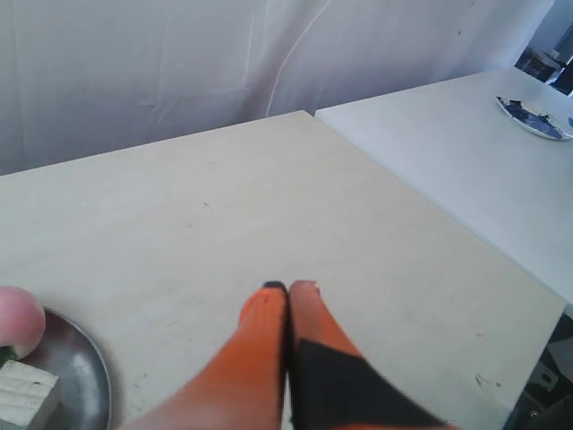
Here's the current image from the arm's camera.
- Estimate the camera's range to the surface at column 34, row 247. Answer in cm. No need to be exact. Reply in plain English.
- The surface at column 34, row 247 is at a depth of 58 cm.
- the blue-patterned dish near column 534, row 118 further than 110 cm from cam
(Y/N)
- Y
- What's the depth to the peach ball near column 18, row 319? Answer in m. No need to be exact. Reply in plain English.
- The peach ball near column 18, row 319 sits 0.44 m from the camera.
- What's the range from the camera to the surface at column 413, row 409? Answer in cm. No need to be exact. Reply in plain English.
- The depth of the surface at column 413, row 409 is 7 cm.
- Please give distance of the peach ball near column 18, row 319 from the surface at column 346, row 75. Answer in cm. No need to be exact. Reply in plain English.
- The real-world distance between the peach ball near column 18, row 319 and the surface at column 346, row 75 is approximately 108 cm.
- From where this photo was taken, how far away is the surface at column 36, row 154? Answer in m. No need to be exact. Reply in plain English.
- The range from the camera to the surface at column 36, row 154 is 0.81 m.
